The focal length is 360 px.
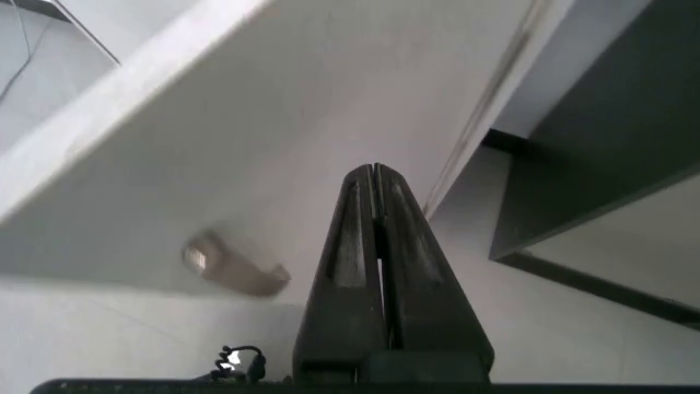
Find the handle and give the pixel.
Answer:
[236,266]

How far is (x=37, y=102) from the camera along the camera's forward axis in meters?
0.943

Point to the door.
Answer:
(273, 120)

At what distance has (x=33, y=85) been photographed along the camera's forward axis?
0.880 meters
